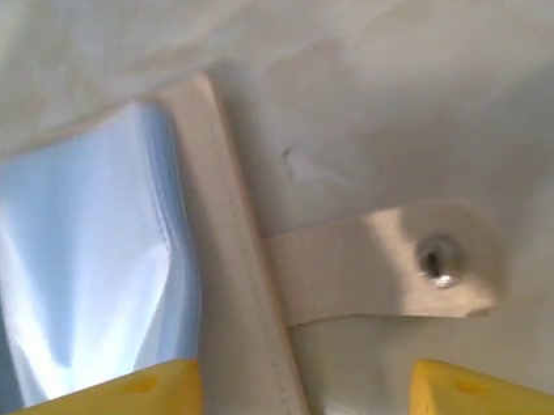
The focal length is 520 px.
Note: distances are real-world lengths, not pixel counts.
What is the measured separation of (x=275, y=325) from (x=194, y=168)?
4.4 cm

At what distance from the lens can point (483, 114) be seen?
0.359 feet

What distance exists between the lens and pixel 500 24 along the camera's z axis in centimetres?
10.8

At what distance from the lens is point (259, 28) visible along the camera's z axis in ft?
0.412

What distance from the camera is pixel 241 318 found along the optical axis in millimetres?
128

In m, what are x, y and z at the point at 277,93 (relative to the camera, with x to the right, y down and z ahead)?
(0.000, -0.028, 0.125)

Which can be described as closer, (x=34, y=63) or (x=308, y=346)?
(x=308, y=346)

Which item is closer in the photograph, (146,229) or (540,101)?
(540,101)

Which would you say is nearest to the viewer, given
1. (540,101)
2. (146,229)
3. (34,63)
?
(540,101)

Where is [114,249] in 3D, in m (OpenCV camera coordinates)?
(-0.040, 0.010, 0.129)

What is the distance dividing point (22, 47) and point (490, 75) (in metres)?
0.127

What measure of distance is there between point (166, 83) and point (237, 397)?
8.1 cm

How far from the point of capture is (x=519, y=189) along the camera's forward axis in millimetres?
107

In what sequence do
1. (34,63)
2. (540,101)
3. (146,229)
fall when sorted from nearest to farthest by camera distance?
(540,101), (146,229), (34,63)

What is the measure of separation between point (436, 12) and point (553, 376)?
0.083 m

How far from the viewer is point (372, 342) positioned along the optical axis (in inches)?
4.67

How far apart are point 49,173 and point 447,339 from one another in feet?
0.344

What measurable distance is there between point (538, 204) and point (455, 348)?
0.119ft

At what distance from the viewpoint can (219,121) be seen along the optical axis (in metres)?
0.130

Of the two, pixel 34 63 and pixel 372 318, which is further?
pixel 34 63

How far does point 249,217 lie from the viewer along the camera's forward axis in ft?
0.419

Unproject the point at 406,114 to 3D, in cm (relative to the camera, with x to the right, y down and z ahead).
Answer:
(2.9, -2.1, 11.5)

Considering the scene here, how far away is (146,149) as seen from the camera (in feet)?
0.392
